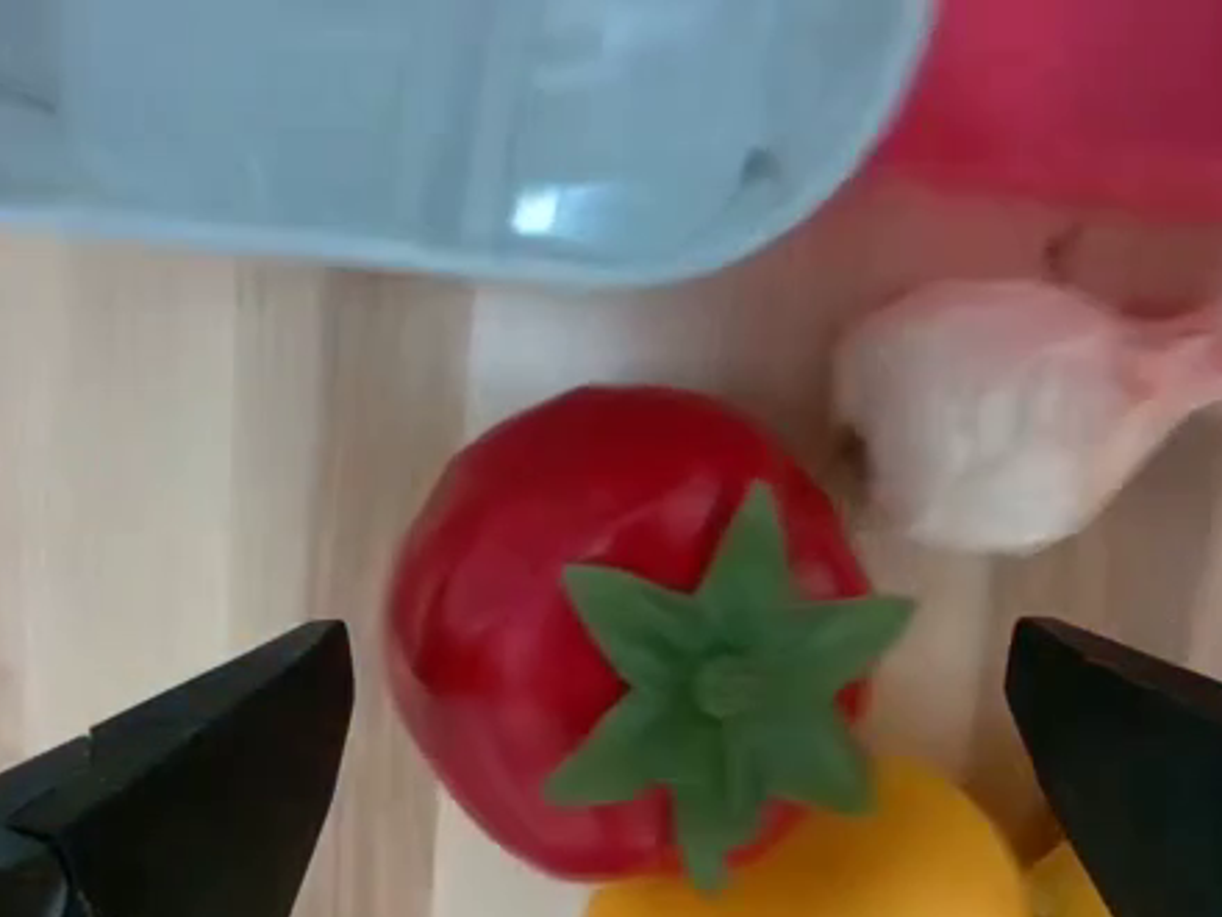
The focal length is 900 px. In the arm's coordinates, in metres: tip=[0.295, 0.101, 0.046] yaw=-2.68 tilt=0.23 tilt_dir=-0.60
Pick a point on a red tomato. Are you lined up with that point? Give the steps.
Red tomato: at (617, 626)
Where the gripper would land: (680, 666)
Gap right in the image ≈ -0.007 m
Gap up in the image ≈ 0.007 m
Image right, in the arm's axes = (cos(yaw), sin(yaw)) = (cos(-2.68), sin(-2.68)) = (-0.895, -0.445)
Image up, in the arm's axes = (-sin(yaw), cos(yaw)) = (0.445, -0.895)
Move = gap right × image right + gap up × image up = -0.007 × (-0.895, -0.445) + 0.007 × (0.445, -0.895) = (0.009, -0.003) m
New position = tip + move = (0.295, 0.101) + (0.009, -0.003) = (0.304, 0.098) m
Distance to move = √(0.009² + (-0.003)²) = 0.009 m
Lined up (within 0.02 m)? 0.009 < 0.02, so yes
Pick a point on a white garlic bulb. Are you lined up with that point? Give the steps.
White garlic bulb: at (1006, 418)
Where the gripper would land: (680, 666)
Gap right in the image ≈ 0.041 m
Gap up in the image ≈ 0.029 m
Image right, in the arm's axes = (cos(yaw), sin(yaw)) = (cos(-2.68), sin(-2.68)) = (-0.895, -0.445)
Image up, in the arm's axes = (-sin(yaw), cos(yaw)) = (0.445, -0.895)
Move = gap right × image right + gap up × image up = 0.041 × (-0.895, -0.445) + 0.029 × (0.445, -0.895) = (-0.024, -0.044) m
New position = tip + move = (0.295, 0.101) + (-0.024, -0.044) = (0.271, 0.057) m
Distance to move = √((-0.024)² + (-0.044)²) = 0.050 m
Lined up (within 0.02 m)? 0.050 ≥ 0.02, so no
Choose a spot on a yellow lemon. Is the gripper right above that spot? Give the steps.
Yellow lemon: at (815, 904)
Where the gripper would land: (680, 666)
Gap right in the image ≈ 0.019 m
Gap up in the image ≈ -0.038 m
Image right, in the arm's axes = (cos(yaw), sin(yaw)) = (cos(-2.68), sin(-2.68)) = (-0.895, -0.445)
Image up, in the arm's axes = (-sin(yaw), cos(yaw)) = (0.445, -0.895)
Move = gap right × image right + gap up × image up = 0.019 × (-0.895, -0.445) + (-0.038) × (0.445, -0.895) = (-0.034, 0.026) m
New position = tip + move = (0.295, 0.101) + (-0.034, 0.026) = (0.261, 0.127) m
Distance to move = √((-0.034)² + 0.026²) = 0.043 m
Lined up (within 0.02 m)? 0.043 ≥ 0.02, so no
